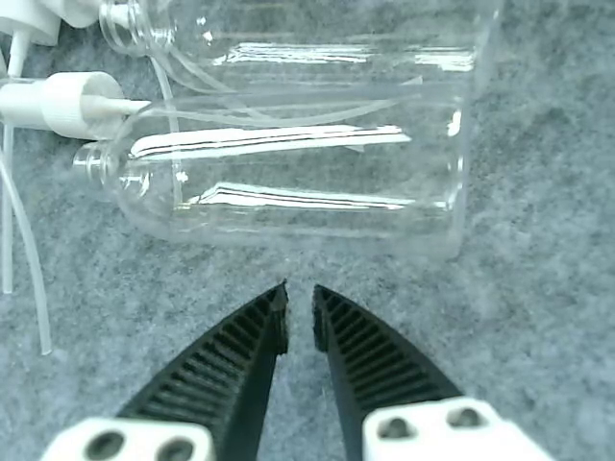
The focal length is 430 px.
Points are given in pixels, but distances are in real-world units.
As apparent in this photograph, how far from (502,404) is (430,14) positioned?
112 millimetres

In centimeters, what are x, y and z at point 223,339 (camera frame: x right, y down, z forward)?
(-2.0, 2.6, 10.3)

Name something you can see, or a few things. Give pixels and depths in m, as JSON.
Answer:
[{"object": "bottle", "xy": [299, 193], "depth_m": 0.135}]

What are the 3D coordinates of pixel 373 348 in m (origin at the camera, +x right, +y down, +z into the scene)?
(0.015, 0.027, 0.101)

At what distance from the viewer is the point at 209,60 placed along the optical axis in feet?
0.474

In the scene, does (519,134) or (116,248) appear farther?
(116,248)

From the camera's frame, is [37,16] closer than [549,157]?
No

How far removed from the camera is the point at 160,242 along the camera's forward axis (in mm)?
147

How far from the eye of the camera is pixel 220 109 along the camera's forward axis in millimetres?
143

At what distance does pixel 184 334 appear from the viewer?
0.144 m

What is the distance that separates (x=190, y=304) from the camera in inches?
5.66

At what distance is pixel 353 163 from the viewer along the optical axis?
131 mm

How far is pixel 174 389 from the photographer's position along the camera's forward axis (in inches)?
3.46

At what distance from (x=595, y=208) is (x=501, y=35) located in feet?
0.178

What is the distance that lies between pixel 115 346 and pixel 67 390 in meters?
0.026

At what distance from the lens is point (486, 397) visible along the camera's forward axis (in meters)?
0.120

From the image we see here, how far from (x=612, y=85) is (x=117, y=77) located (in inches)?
6.03
